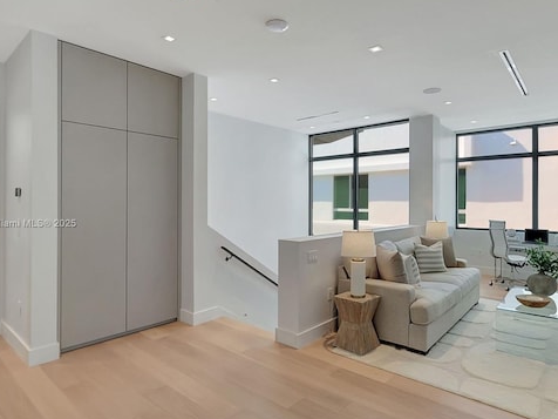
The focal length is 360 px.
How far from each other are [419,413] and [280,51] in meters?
3.40

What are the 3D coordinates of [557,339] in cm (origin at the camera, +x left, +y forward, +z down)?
(-286, 342, 134)

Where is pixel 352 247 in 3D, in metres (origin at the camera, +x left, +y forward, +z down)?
(-0.73, 3.45, 0.37)

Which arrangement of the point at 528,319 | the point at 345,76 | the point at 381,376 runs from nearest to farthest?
the point at 381,376
the point at 528,319
the point at 345,76

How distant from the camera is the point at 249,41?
136 inches

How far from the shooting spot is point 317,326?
11.9ft

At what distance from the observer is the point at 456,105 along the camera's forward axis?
214 inches

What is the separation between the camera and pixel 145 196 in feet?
13.5

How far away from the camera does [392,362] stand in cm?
309

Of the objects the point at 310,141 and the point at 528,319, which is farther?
the point at 310,141

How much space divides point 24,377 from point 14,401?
0.42 m

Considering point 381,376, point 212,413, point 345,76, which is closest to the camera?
point 212,413

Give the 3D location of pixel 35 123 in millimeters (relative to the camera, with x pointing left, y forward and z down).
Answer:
(2154, 3350, -755)

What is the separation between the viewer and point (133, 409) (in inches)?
98.1

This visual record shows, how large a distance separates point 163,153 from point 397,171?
5.03 metres

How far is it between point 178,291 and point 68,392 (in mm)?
1709

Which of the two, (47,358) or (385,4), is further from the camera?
(47,358)

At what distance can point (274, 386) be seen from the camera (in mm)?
2727

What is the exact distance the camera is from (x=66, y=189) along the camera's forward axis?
11.6 feet

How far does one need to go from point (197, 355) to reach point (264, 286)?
225cm

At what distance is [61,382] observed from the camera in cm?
291

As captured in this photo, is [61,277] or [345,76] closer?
[61,277]

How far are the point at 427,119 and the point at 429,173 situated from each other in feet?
3.09
